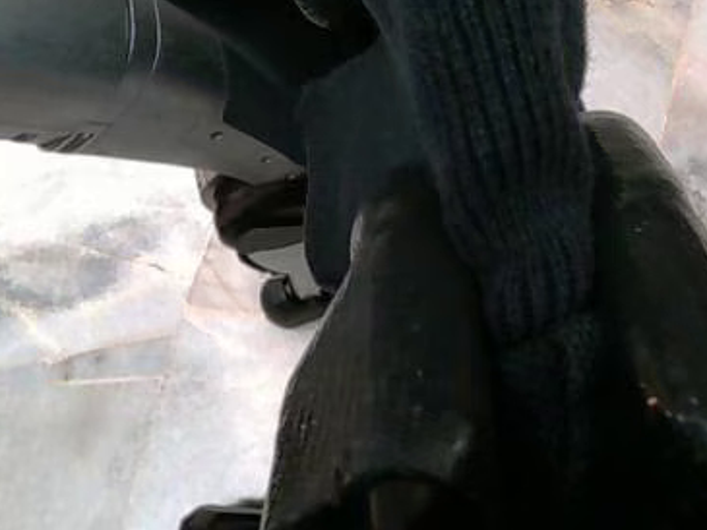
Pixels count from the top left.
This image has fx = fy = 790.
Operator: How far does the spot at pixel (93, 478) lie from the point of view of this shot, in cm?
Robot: 84.7
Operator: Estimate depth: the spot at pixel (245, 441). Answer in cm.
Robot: 81.9
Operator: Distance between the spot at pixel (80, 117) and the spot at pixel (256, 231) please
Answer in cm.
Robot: 16.2
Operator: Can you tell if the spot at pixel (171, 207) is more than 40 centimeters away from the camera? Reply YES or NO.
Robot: YES
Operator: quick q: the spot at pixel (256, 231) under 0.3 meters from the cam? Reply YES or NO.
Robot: NO
